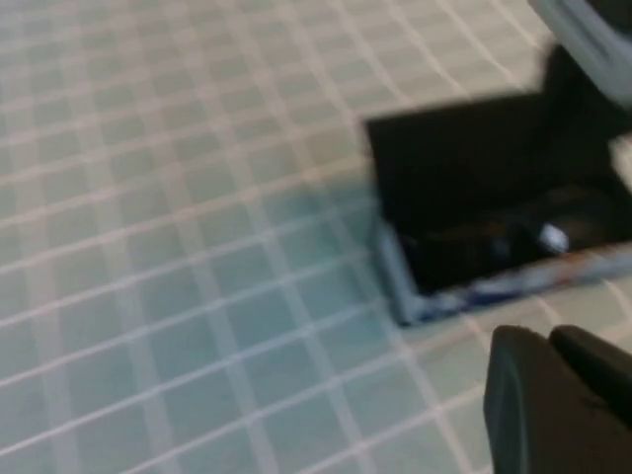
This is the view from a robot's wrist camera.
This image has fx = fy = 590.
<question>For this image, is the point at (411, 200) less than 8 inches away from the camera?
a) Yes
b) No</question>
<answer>b)</answer>
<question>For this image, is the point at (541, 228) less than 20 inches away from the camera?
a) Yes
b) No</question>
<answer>a)</answer>
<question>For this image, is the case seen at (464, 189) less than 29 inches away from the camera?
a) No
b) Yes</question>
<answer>b)</answer>
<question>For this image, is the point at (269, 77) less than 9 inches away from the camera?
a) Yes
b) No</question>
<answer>b)</answer>
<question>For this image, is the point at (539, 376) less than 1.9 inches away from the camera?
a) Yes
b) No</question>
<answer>b)</answer>
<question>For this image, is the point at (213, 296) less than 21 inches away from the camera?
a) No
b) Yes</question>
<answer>b)</answer>
